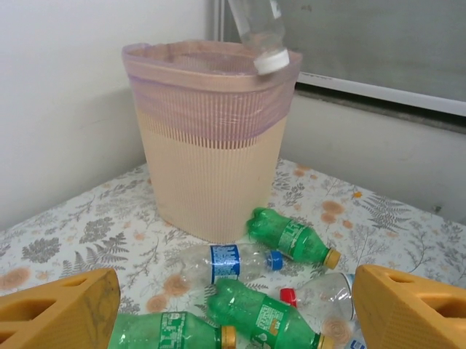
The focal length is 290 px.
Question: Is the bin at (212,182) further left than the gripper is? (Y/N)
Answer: Y

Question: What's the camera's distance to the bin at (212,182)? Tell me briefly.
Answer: Maybe 439 millimetres.

